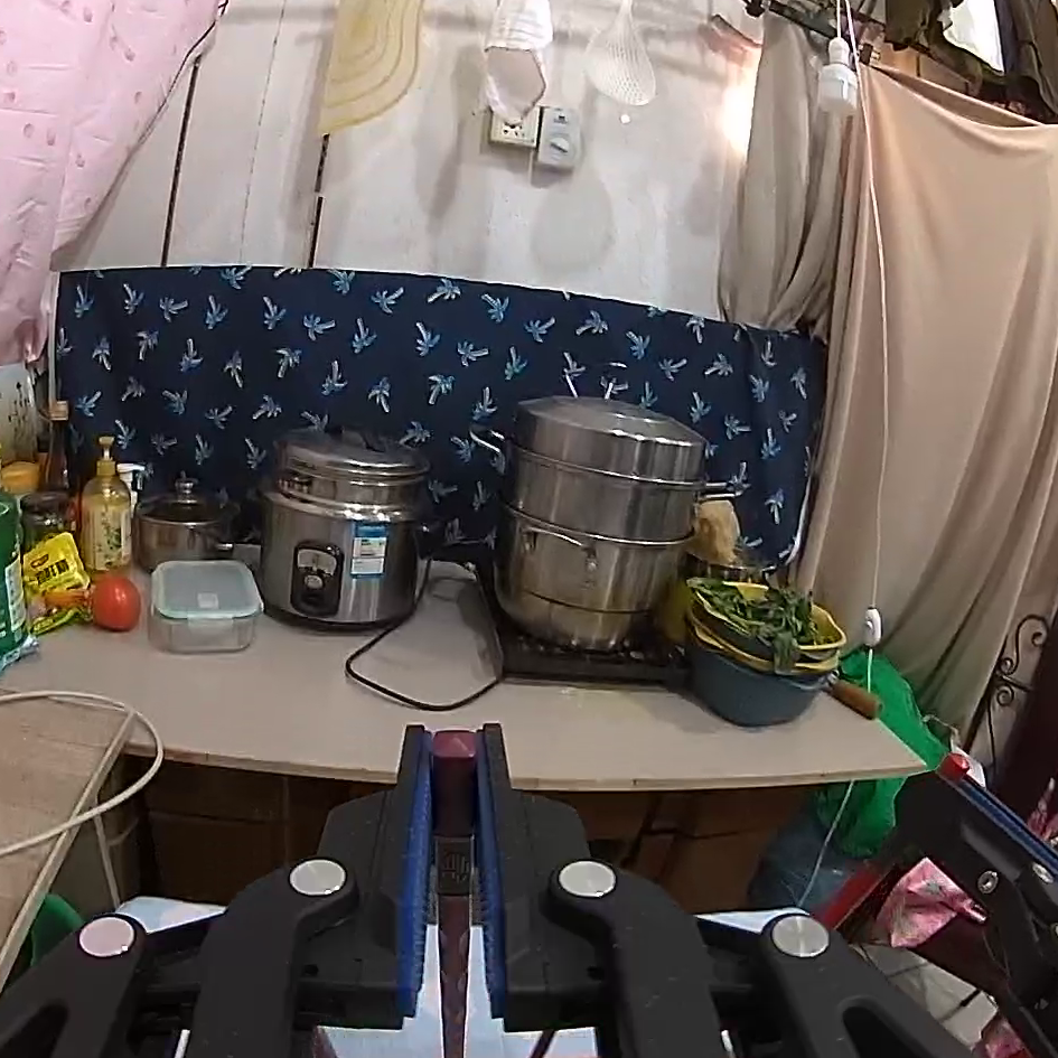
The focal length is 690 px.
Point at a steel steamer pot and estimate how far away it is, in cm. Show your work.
Position in the image: (604, 492)
Opposite edges: (591, 399), (627, 638)
Apparent size = sqrt((627 - 591)^2 + (638 - 399)^2) = 242 px
Actual size: about 33.3 cm
Distance = focal length * actual size / apparent size = 690 * 33.3 / 242 = 94.9 cm
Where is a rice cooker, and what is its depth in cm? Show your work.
Position in the image: (342, 497)
Opposite edges: (263, 521), (419, 532)
Apparent size = sqrt((419 - 263)^2 + (532 - 521)^2) = 156 px
Actual size: about 22.4 cm
Distance = focal length * actual size / apparent size = 690 * 22.4 / 156 = 99.1 cm
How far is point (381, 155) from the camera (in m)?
1.11
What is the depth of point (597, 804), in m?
0.90
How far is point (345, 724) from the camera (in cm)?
77.5
